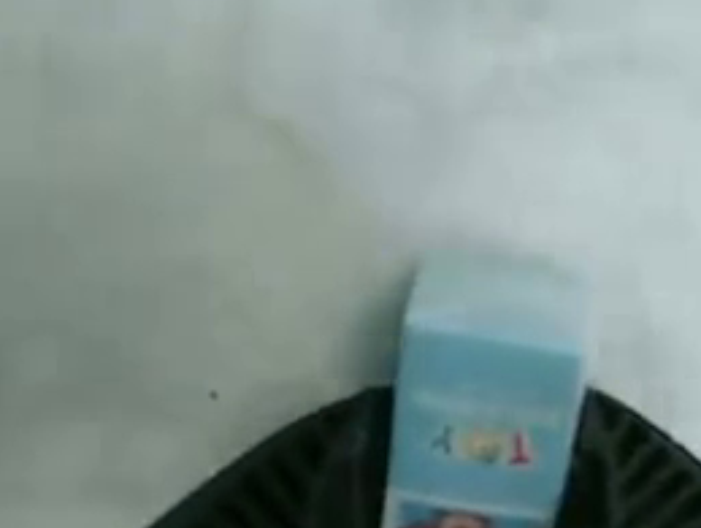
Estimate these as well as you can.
farther from lens, the little light-blue eraser @ (475, 345) or the spot at pixel (236, 231)	spot at pixel (236, 231)
the spot at pixel (71, 63) camera range (centimeters)	13.5
straight-line distance the little light-blue eraser @ (475, 345) to the spot at pixel (25, 134) (centimeters)	5.5
3D dist the spot at pixel (272, 158) to the spot at pixel (71, 63) (centimeters)	2.3
the spot at pixel (25, 134) depth (from camera) (centimeters)	13.8
